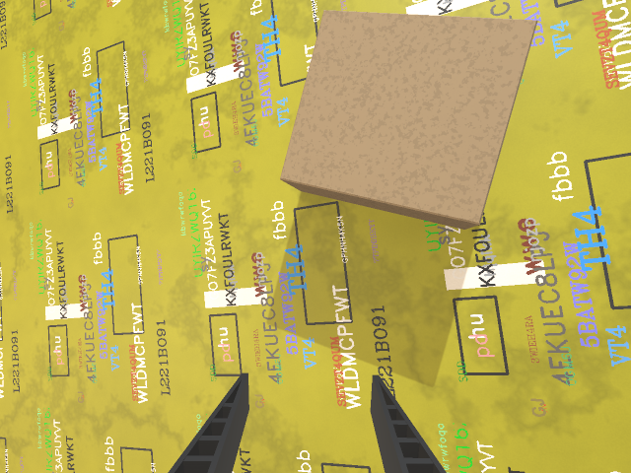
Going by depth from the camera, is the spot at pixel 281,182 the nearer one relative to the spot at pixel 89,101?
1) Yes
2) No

1)

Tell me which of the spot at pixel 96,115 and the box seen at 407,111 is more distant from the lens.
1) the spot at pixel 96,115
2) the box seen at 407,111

1)

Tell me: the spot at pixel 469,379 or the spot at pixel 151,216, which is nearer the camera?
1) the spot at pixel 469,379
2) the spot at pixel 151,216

1)

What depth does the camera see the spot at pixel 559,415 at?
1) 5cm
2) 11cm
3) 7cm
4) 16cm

4)

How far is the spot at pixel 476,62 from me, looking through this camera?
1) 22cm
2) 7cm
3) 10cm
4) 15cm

4)

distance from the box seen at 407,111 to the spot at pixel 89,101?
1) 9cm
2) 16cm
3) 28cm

3)

